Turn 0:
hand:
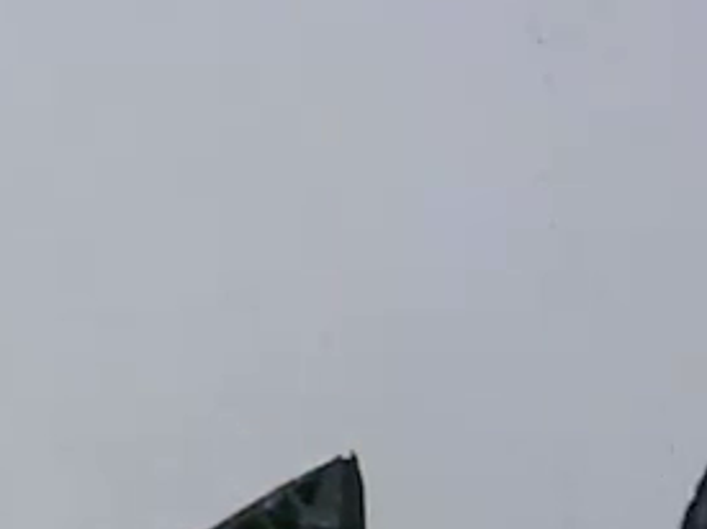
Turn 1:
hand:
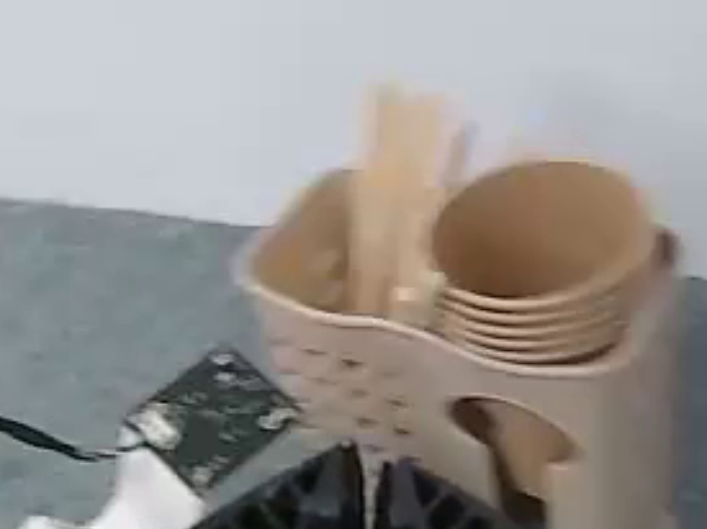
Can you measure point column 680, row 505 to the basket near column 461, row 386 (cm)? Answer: 13.0
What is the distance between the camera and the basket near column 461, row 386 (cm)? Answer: 38.5
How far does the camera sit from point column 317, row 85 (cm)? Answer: 62.3
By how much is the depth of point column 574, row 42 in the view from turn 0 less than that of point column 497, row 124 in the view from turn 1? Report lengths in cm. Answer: 30.9
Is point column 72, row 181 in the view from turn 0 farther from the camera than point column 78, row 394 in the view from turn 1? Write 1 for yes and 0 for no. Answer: 0
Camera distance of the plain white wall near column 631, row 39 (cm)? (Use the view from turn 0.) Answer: 27.8
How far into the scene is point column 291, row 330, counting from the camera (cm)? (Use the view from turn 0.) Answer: 35.4
